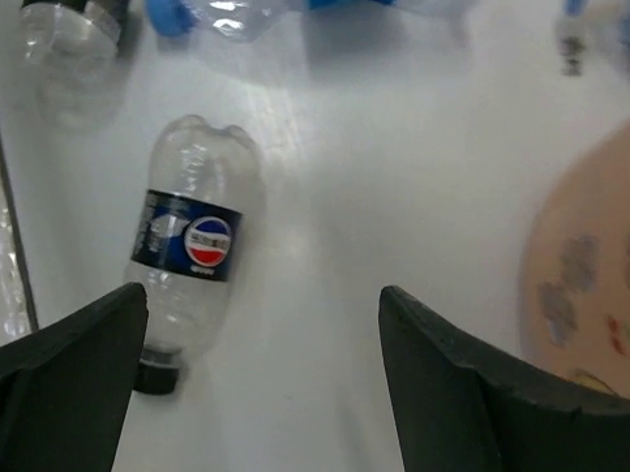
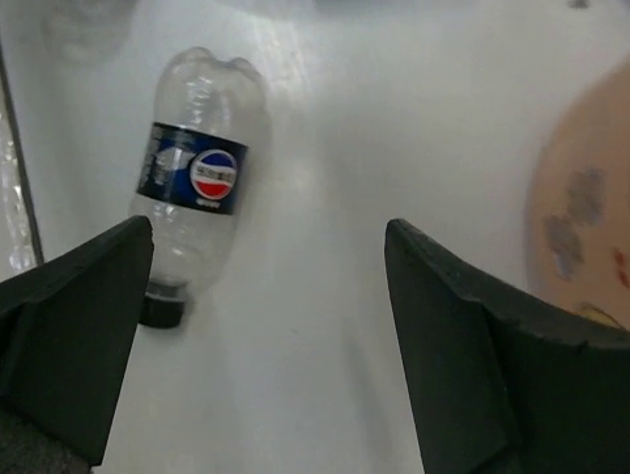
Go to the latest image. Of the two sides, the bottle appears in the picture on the left.
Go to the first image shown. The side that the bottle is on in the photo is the left.
